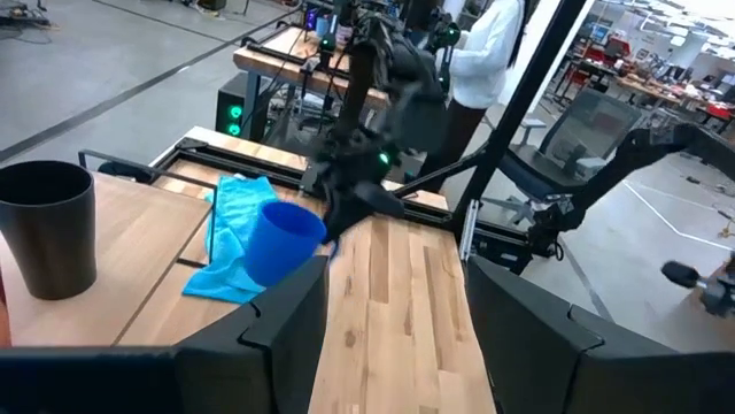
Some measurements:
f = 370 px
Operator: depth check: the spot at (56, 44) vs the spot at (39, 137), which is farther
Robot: The spot at (56, 44)
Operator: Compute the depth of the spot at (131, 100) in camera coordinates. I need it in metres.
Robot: 3.02 m
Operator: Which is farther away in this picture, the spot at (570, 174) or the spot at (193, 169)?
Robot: The spot at (570, 174)
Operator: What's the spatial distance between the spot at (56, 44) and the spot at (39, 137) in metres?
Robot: 1.82 m
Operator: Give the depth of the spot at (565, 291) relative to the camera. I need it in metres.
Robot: 2.43 m
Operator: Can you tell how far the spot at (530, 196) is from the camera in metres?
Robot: 2.65 m
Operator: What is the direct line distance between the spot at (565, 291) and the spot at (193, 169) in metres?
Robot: 2.38 m
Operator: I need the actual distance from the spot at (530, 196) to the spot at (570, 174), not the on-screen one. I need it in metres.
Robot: 0.33 m
